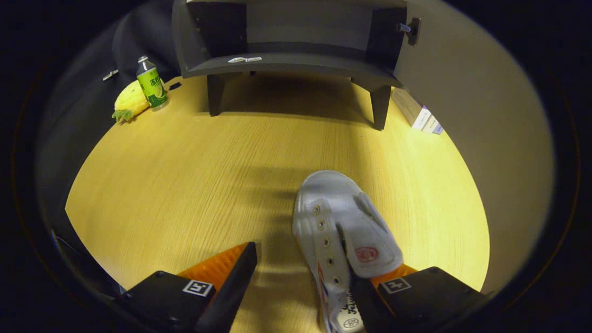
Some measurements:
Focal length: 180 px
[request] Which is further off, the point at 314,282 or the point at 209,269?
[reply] point at 314,282
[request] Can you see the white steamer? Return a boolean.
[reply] False
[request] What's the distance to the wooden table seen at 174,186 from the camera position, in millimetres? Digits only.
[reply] 229
